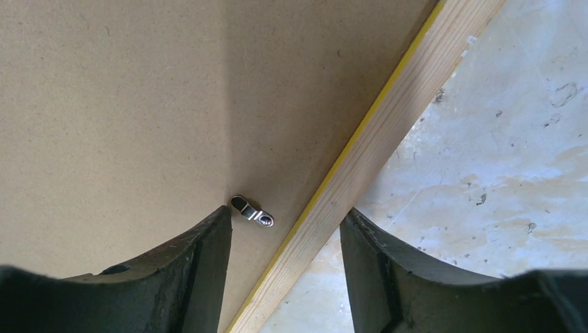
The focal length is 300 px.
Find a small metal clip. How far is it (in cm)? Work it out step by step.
Pixel: (252, 214)
Edges: (231, 199), (271, 225)
Size in the image = sqrt((271 - 231)**2 + (225 - 199)**2) = 48 px
Actual size ~ 2.5 cm
Depth = focal length * actual size / size in the image = 300 * 2.5 / 48 = 15.6 cm
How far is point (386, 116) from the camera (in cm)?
11.9
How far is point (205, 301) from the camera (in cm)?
9.8
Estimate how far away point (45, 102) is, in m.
0.136
